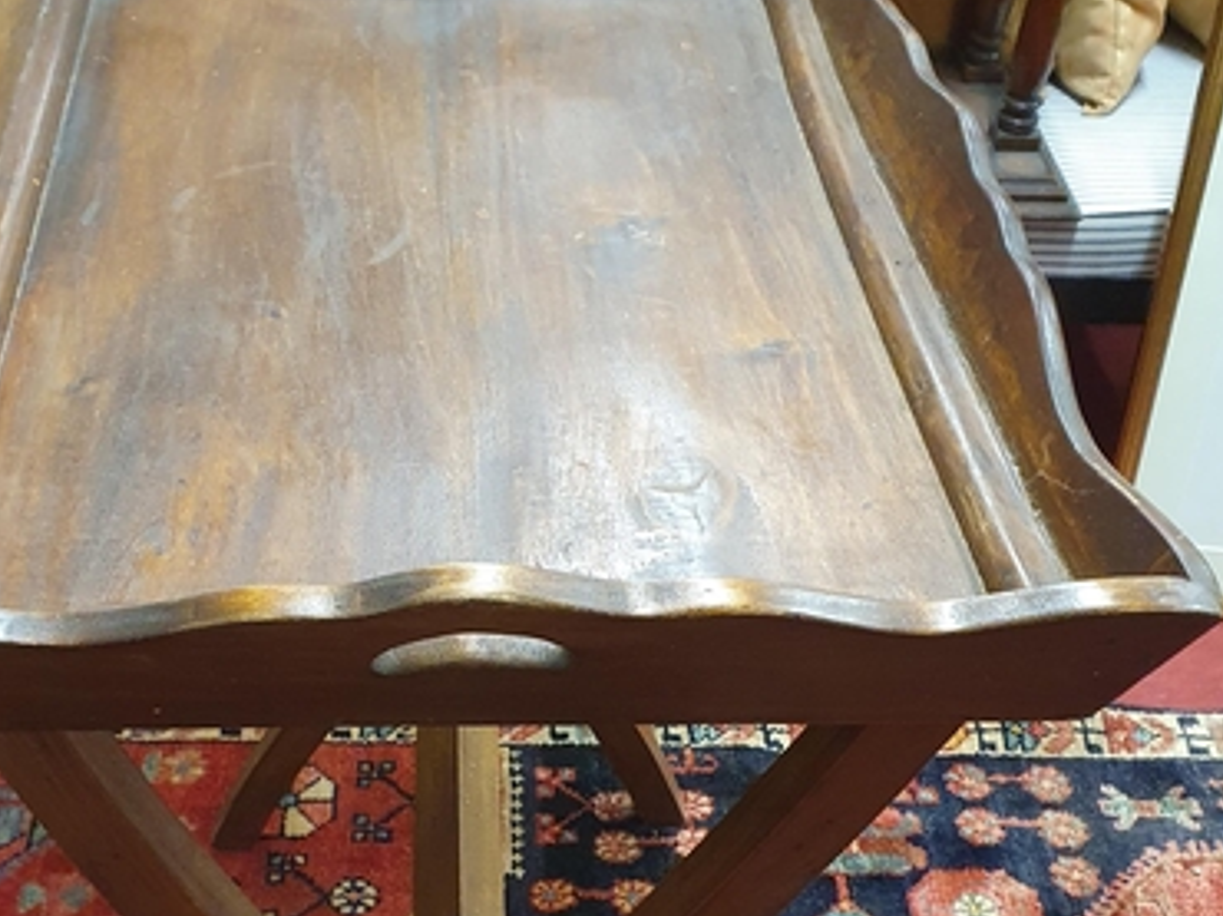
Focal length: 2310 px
Operator: Between the tray handle cutout located at (474, 656) and the tray rim lip located at (474, 593), what's the distance?
Robot: about 0.043 m
Operator: Longest visible extent of the tray handle cutout located at (474, 656)?
Robot: about 0.080 m
